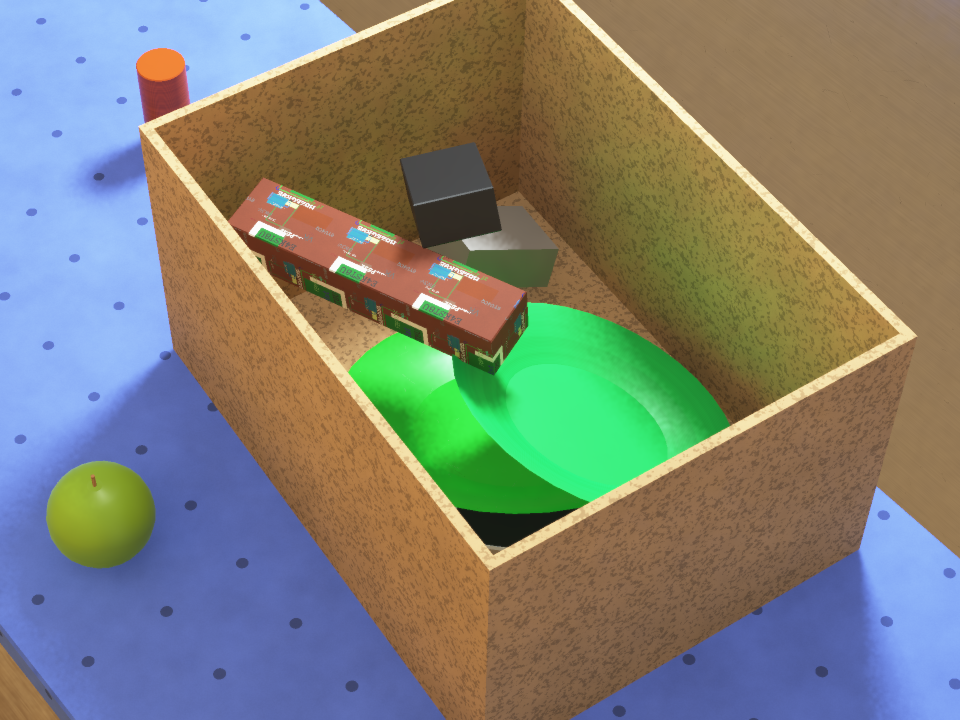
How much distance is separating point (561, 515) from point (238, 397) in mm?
229

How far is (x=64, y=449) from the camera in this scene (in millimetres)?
1434

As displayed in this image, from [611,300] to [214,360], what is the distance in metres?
0.300

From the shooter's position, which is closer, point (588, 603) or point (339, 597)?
point (588, 603)

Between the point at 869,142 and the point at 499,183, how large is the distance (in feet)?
1.068

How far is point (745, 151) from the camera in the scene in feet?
6.020

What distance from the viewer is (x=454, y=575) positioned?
1.167 meters

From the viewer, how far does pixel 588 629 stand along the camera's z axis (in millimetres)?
1233

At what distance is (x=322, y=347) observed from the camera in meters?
1.209

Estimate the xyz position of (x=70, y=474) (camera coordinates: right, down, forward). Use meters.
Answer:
(-0.264, 0.074, 1.348)

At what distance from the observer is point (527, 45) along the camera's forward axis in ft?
4.831

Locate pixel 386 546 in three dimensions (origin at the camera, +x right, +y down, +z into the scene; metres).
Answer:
(-0.056, 0.112, 1.254)

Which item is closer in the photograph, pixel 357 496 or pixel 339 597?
pixel 357 496

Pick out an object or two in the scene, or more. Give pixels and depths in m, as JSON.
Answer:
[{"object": "plate", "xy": [588, 402], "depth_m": 1.360}]

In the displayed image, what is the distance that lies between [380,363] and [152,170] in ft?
0.724

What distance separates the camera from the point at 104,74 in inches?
65.77

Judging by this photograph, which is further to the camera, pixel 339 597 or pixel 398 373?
pixel 398 373

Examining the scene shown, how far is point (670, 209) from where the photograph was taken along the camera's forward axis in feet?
4.581
